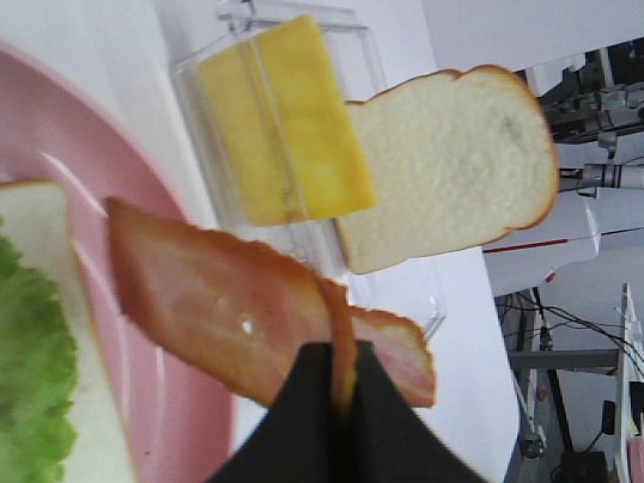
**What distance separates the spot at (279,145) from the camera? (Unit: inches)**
about 9.9 in

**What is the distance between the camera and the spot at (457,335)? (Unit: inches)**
about 21.6 in

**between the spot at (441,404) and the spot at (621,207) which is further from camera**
the spot at (621,207)

